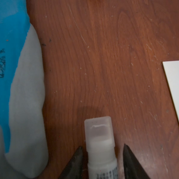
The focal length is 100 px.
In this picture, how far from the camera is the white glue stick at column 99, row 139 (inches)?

3.2 inches

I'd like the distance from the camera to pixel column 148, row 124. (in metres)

0.107 metres

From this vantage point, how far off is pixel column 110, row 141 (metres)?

0.083 metres

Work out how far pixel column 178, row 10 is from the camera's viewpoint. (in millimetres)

154 millimetres

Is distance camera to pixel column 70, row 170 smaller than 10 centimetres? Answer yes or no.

yes

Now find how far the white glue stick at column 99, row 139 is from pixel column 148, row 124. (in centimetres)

6.6 centimetres

